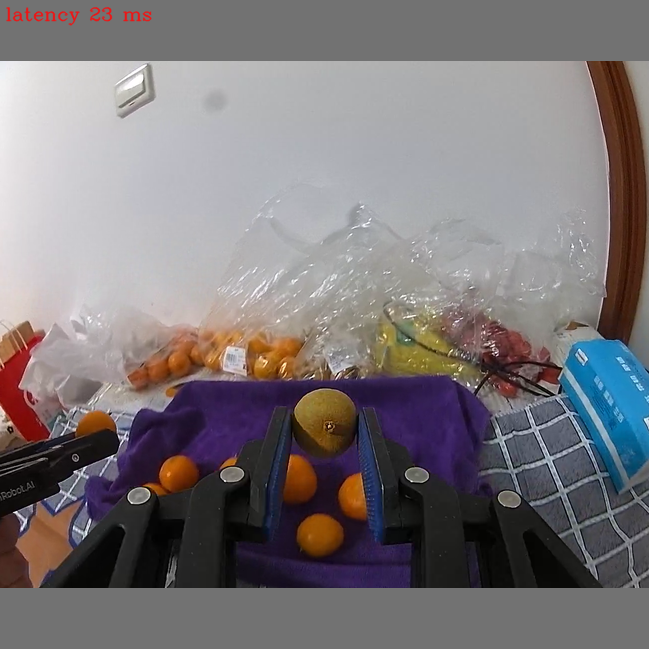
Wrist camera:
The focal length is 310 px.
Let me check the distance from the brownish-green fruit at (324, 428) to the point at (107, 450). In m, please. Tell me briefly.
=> Approximately 0.157m.
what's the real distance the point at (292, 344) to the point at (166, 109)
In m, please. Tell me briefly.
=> About 0.447m.
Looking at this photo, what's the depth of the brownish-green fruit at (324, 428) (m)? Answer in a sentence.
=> It's 0.108m away.
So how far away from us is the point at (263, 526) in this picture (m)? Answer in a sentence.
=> It's 0.060m away.
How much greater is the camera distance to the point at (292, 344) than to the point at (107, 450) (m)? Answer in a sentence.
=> The point at (292, 344) is 0.276m farther back.
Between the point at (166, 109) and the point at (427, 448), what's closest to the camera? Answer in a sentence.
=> It looks like the point at (427, 448) is nearer.
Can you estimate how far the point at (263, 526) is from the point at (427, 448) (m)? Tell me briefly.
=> Best guess: 0.239m.
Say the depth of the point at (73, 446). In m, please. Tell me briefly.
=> Looks like 0.131m.
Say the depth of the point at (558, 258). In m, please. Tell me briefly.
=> Somewhere near 0.318m.
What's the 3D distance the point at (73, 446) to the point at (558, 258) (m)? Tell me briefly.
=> Somewhere around 0.528m.
